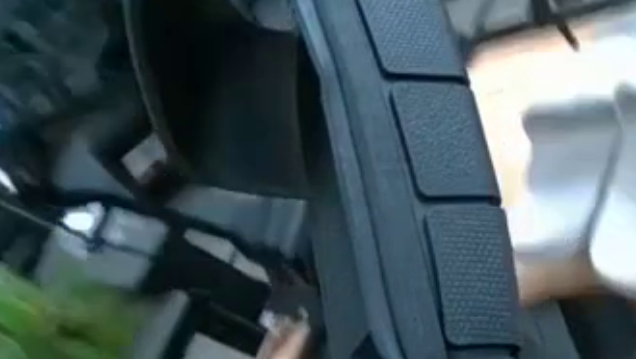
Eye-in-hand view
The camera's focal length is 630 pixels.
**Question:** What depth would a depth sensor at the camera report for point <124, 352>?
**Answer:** 47 cm

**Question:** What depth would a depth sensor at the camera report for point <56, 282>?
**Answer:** 46 cm

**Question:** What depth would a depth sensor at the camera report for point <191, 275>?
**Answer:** 106 cm

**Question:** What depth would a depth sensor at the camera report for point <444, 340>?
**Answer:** 8 cm

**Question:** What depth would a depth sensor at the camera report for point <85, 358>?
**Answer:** 44 cm

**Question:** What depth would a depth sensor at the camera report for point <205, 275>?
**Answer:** 107 cm

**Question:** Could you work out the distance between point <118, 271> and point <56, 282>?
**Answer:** 61 cm

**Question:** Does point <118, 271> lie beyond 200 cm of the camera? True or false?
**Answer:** false

